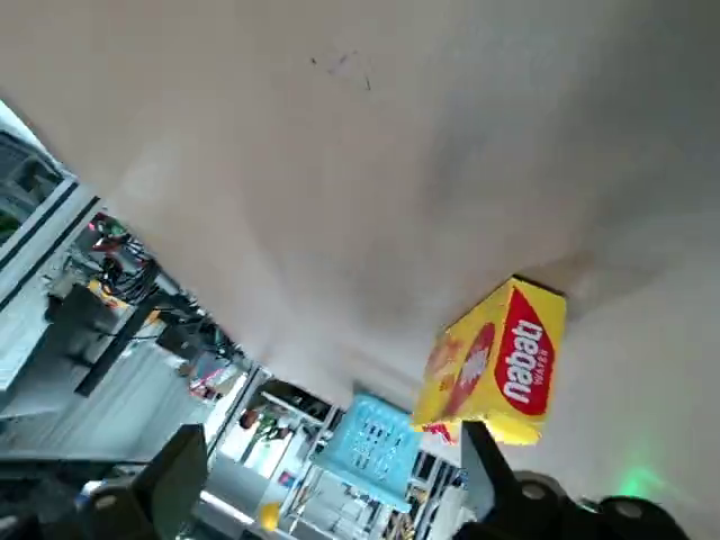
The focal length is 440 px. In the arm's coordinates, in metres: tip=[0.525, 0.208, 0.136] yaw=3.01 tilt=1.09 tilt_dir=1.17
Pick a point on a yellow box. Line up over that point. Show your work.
Yellow box: pixel (501, 366)
Where the gripper would land: (472, 154)
Gap right in the picture ≈ 0.061 m
Gap up in the picture ≈ -0.085 m
Picture right, in the arm's axes = (cos(yaw), sin(yaw)) = (cos(3.01), sin(3.01)) = (-0.991, 0.131)
Picture up, in the arm's axes = (-sin(yaw), cos(yaw)) = (-0.131, -0.991)
Move = gap right × picture right + gap up × picture up = 0.061 × (-0.991, 0.131) + (-0.085) × (-0.131, -0.991) = (-0.049, 0.092) m
Target = tip + move = (0.525, 0.208) + (-0.049, 0.092) = (0.476, 0.300) m
Length of the move = √((-0.049)² + 0.092²) = 0.104 m
Lined up already (within 0.02 m)? 0.104 ≥ 0.02, so no
